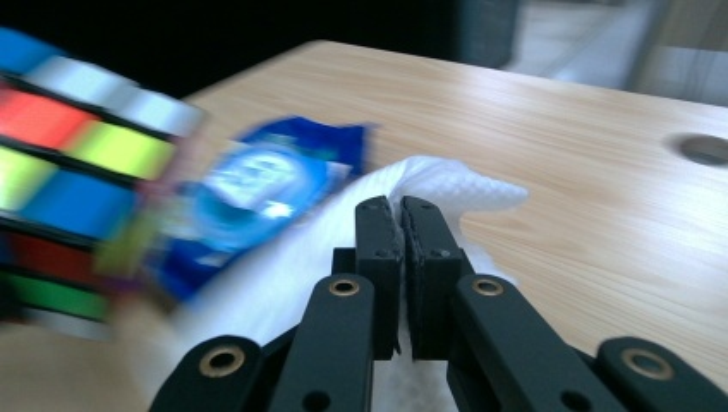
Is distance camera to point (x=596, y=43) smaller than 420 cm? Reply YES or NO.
YES
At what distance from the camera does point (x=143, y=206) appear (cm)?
9.5
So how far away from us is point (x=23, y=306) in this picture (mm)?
93
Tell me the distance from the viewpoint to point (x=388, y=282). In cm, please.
7.7
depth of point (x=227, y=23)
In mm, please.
1080
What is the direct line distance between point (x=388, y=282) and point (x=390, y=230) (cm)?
1.4
